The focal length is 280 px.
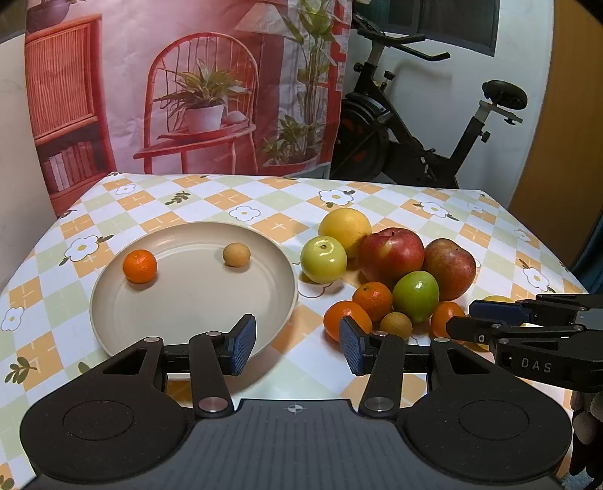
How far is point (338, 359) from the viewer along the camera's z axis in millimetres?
220

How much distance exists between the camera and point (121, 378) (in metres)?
0.062

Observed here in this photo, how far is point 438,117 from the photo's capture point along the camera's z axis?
121.4 cm

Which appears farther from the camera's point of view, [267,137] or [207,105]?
[267,137]

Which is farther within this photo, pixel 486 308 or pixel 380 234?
pixel 380 234

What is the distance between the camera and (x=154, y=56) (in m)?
0.552

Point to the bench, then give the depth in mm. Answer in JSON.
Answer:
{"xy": [433, 211], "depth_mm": 447}

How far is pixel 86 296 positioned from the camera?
0.239m

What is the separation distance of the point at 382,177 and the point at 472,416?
1499 millimetres

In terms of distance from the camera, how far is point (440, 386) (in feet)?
0.201

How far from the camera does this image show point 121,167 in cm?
66.1

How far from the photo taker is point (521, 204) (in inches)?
26.45

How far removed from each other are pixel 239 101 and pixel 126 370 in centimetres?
96.2

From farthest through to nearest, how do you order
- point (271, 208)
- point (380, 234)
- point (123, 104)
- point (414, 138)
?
1. point (414, 138)
2. point (123, 104)
3. point (271, 208)
4. point (380, 234)

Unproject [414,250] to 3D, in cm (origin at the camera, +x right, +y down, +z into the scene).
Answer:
(11.6, -0.5, 25.9)

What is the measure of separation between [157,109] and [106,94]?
16.9cm

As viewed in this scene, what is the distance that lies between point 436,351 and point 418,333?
178 millimetres

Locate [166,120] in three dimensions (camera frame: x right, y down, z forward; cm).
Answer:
(-37.7, -39.3, 69.8)
